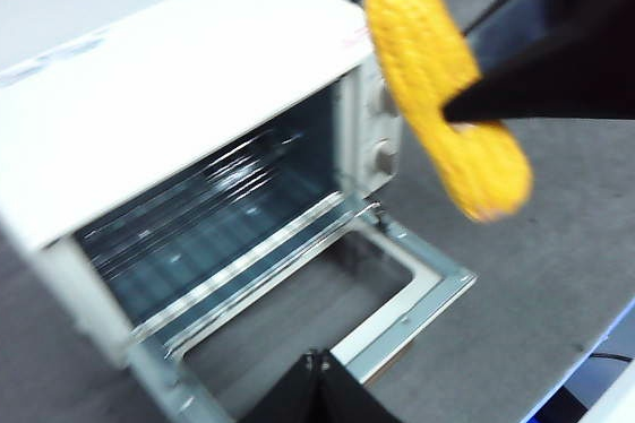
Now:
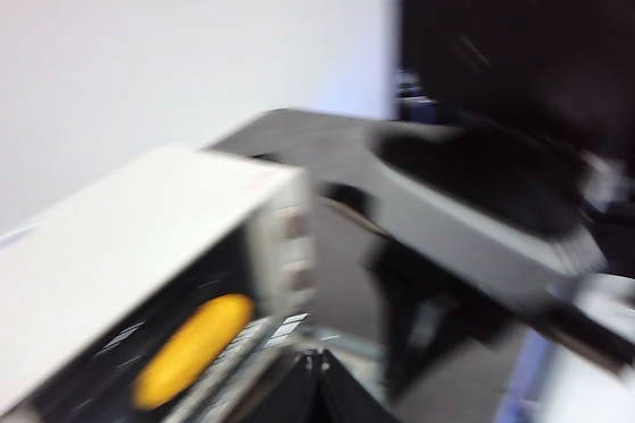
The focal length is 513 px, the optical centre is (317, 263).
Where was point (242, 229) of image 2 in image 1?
[333, 89]
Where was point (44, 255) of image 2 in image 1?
[115, 69]
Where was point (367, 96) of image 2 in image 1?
out of view
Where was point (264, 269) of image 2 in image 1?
[348, 140]
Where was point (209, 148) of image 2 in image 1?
out of view
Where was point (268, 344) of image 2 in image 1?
[334, 219]
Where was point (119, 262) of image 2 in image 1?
[188, 100]
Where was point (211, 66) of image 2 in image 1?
out of view
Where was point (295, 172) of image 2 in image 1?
hidden
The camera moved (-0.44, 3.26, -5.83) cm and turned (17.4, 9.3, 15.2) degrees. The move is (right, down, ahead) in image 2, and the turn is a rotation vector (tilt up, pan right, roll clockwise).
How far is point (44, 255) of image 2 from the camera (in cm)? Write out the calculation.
Same point in image 1: (115, 69)
Lens distortion: small
With the camera's turn undone = (115, 69) rotated by (-17.4, -9.3, -15.2) degrees = (-1, 294)
Parallax in x = -1 - 44 = -45 px
Pixels from centre = -1 - 317 = -318 px
Depth = (focal length * move right - pixels from centre * move ahead) / parallax = (513 * (-0.44) - (-318) * (-5.83)) / (-45) = (-225.72 - 1853.94) / (-45) = -2079.66 / (-45) = 46.2 cm
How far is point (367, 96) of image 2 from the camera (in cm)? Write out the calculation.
Same point in image 1: out of view, so can't triangulate
Depth ≈ 157.6 cm
